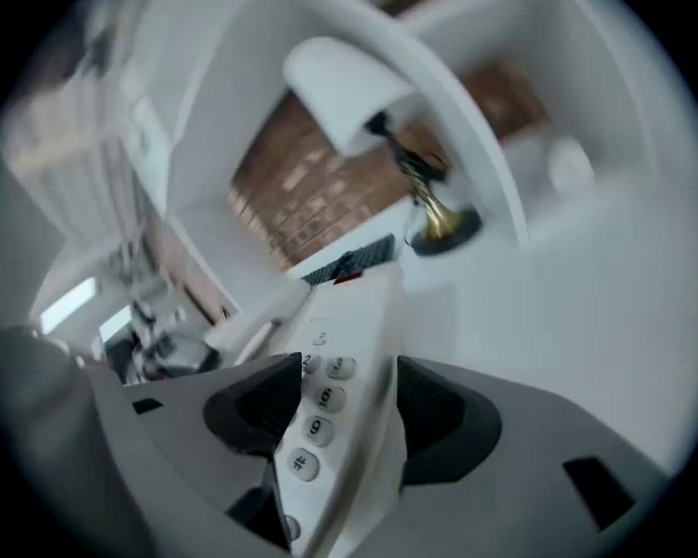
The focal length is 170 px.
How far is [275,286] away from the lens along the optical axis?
0.654 meters

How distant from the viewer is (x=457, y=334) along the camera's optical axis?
13.7 cm

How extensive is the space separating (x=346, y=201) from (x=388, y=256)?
27.9cm

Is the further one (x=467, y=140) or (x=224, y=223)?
(x=224, y=223)

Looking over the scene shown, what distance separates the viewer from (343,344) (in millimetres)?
114

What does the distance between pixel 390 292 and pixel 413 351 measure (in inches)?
2.79

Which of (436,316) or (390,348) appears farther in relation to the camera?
(436,316)

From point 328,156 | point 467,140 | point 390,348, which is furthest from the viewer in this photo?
point 328,156

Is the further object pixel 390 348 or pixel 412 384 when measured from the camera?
pixel 390 348

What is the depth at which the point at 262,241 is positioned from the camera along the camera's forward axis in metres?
0.749

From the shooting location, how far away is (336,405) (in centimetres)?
8.4

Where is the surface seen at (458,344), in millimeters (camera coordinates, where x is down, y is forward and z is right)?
(57, 129, 94)

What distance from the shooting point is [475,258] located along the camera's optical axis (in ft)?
0.625

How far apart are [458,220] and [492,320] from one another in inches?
7.20

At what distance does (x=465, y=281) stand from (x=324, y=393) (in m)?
0.182

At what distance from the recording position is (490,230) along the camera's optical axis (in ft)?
0.677

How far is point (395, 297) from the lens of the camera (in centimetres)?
13.6

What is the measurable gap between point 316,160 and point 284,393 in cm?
57.1

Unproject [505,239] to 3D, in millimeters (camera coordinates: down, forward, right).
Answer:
(-50, 174, 200)

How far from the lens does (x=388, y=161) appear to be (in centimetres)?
39.9

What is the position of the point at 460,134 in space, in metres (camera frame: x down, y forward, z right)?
(-0.181, 0.155, 0.140)

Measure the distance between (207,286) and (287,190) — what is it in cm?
146.1

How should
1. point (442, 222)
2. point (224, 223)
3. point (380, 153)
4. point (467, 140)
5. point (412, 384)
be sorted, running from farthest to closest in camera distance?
point (224, 223) → point (380, 153) → point (442, 222) → point (467, 140) → point (412, 384)
